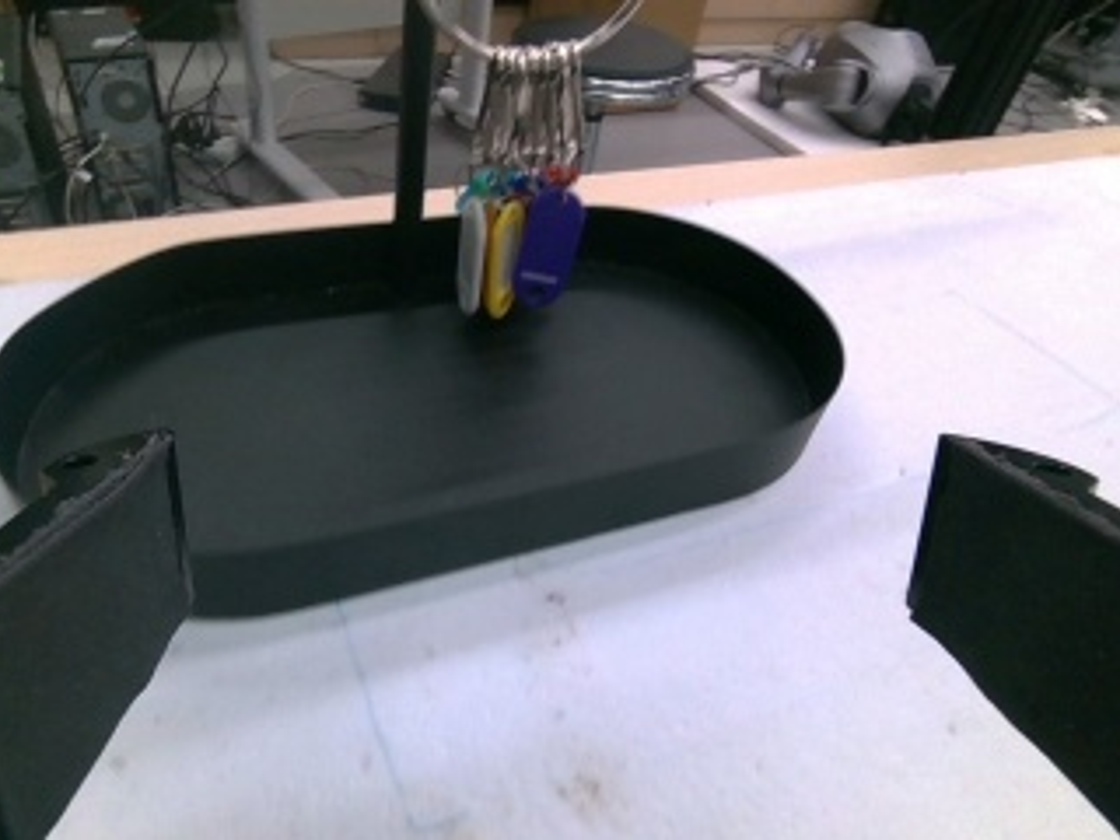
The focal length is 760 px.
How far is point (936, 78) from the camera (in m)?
2.115
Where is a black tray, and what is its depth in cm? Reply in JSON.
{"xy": [418, 442], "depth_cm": 26.7}
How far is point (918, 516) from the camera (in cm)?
26.3
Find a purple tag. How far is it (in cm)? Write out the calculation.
Position in the image: (558, 211)
Opposite edges: (536, 307), (561, 191)
Size in the image = √((561 − 536)² + (307 − 191)²) = 119 px
Real size ≈ 4.7 cm
Depth = focal length × real size / size in the image = 760 × 4.7 / 119 = 30.0 cm
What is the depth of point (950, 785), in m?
0.194
